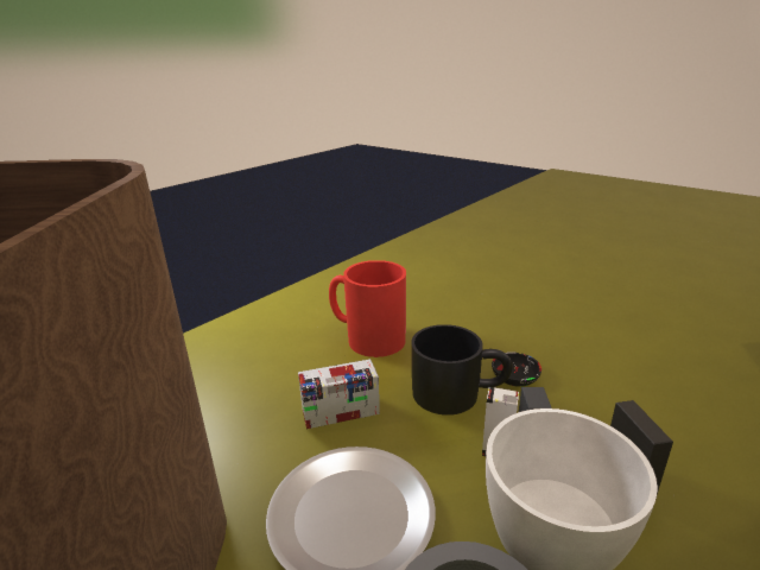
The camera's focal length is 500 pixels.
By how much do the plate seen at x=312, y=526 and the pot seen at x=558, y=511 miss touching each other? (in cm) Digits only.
4.4
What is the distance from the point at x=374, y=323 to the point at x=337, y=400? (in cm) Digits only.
12.3
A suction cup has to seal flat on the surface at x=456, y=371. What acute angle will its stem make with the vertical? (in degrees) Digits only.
90
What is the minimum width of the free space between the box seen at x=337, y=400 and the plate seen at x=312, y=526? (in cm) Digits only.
4.5
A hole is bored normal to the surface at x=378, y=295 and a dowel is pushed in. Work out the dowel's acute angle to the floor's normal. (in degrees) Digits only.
90
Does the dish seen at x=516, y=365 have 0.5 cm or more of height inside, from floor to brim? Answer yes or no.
Yes.
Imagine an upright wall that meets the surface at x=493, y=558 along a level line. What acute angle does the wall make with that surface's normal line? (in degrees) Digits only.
2
